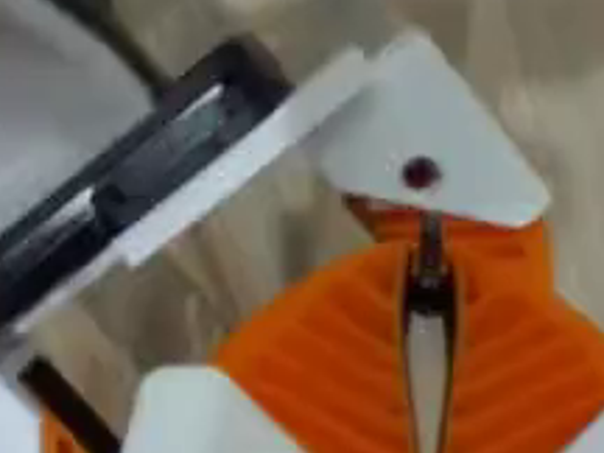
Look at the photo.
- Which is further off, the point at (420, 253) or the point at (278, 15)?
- The point at (278, 15)
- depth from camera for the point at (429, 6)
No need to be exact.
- Roughly 39 cm
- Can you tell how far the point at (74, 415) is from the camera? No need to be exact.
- Roughly 27 cm
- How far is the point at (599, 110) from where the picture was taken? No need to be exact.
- Roughly 40 cm
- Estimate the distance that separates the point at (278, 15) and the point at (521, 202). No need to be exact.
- Roughly 19 cm
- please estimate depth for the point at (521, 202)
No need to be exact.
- Roughly 23 cm
